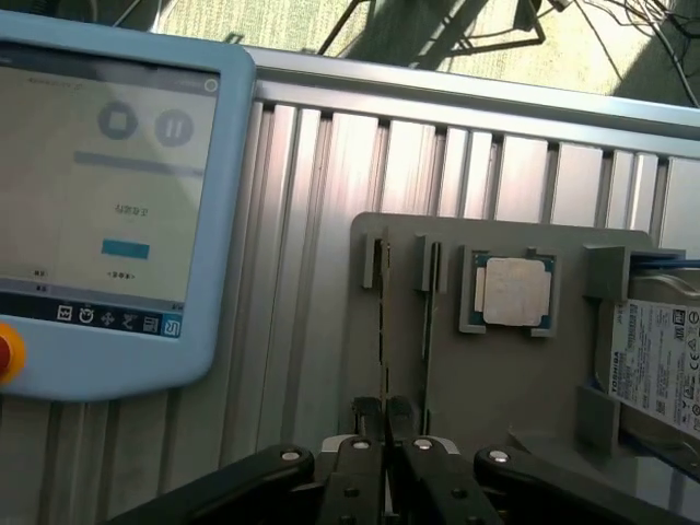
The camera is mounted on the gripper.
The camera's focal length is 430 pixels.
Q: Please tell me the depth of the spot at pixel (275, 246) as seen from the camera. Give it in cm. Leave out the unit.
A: 29.2
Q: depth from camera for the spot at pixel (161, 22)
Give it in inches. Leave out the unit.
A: 44.5
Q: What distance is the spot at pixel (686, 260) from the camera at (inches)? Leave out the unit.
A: 8.9
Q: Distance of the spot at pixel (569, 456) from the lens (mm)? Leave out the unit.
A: 261
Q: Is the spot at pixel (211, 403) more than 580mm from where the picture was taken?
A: No.
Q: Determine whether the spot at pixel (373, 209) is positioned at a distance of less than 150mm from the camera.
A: No.
